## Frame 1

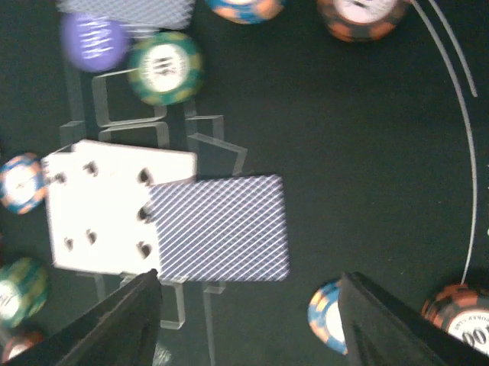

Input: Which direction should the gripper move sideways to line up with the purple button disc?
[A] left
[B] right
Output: A
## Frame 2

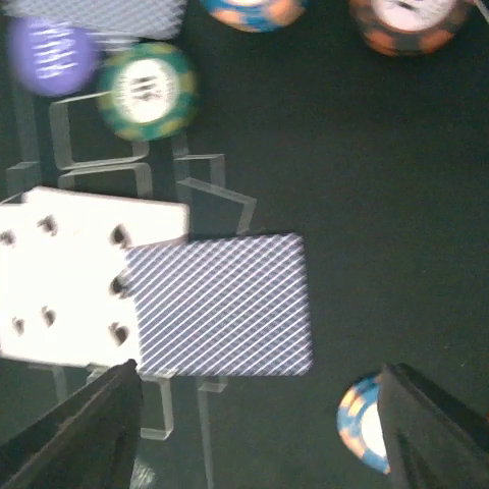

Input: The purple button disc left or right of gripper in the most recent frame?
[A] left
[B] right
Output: A
